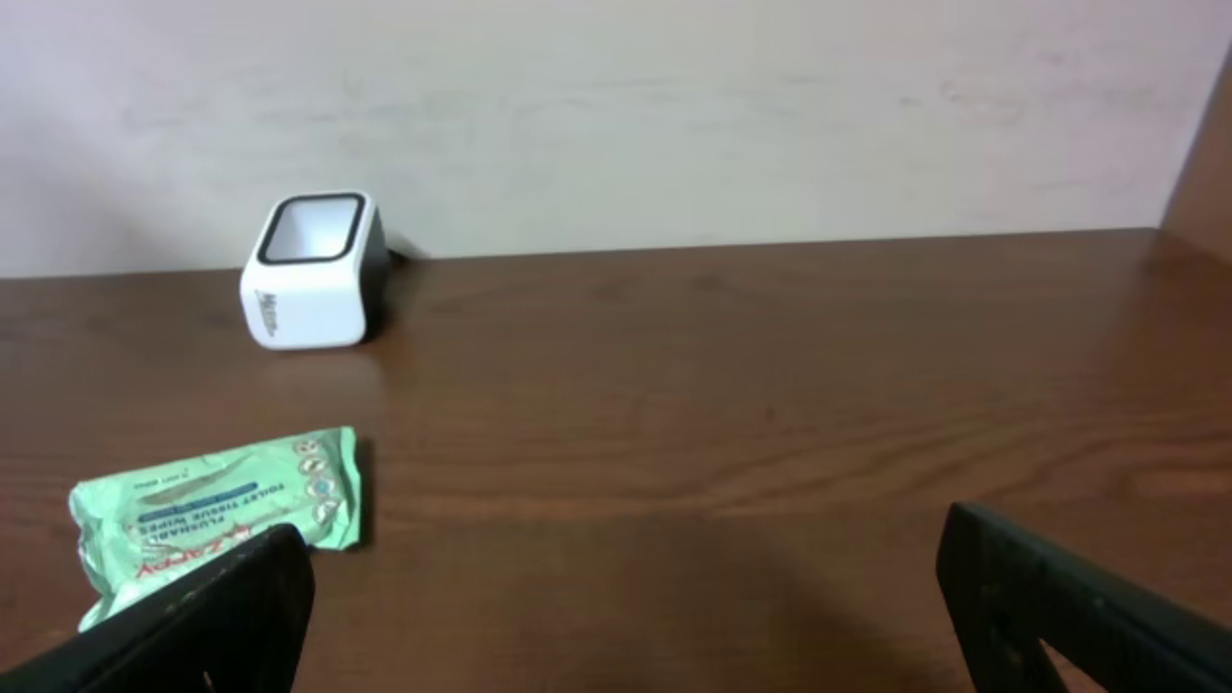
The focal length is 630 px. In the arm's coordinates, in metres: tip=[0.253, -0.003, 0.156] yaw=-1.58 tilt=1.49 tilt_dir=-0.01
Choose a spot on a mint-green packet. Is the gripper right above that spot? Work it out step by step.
Mint-green packet: pixel (168, 513)
Going straight down, the gripper lands: below the picture
Gap right in the picture ≈ -0.210 m
Gap up in the picture ≈ 0.145 m
Picture right, in the arm's axes = (cos(yaw), sin(yaw)) = (cos(-1.58), sin(-1.58)) = (-0.009, -1.000)
Picture up, in the arm's axes = (-sin(yaw), cos(yaw)) = (1.000, -0.009)
Move = gap right · picture right + gap up · picture up = -0.210 · (-0.009, -1.000) + 0.145 · (1.000, -0.009) = (0.147, 0.209) m
New position = tip + move = (0.253, -0.003) + (0.147, 0.209) = (0.400, 0.206) m
Distance to move = √(0.147² + 0.209²) = 0.256 m
Lined up (within 0.02 m)? 0.256 ≥ 0.02, so no
